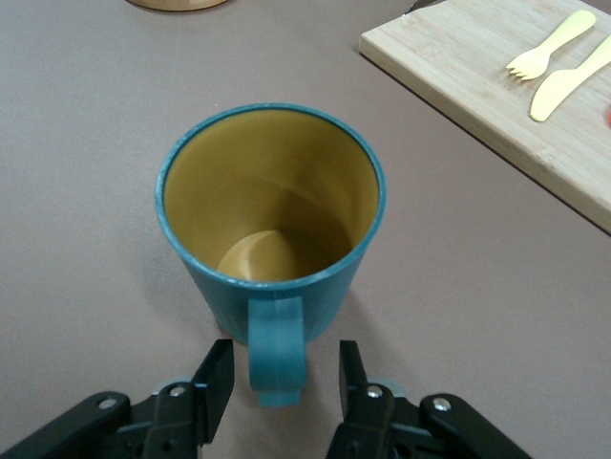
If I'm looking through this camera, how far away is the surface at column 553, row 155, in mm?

About 264 millimetres.

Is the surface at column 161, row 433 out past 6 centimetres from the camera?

yes

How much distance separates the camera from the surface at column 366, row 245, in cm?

Looks like 12.1 centimetres.

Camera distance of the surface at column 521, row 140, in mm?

Somewhere near 271 millimetres.

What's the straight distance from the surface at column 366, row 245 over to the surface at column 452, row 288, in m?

Straight line: 0.125 metres.

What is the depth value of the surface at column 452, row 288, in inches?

The depth is 8.7 inches.

